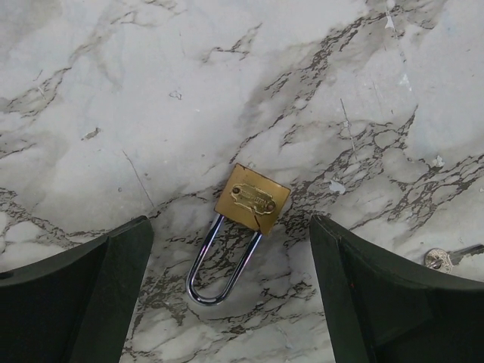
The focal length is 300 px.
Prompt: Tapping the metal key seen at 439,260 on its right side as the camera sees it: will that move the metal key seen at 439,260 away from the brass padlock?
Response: no

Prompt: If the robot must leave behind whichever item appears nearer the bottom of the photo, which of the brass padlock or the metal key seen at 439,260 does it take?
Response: the brass padlock

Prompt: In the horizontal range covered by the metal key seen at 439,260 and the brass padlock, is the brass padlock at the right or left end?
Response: left

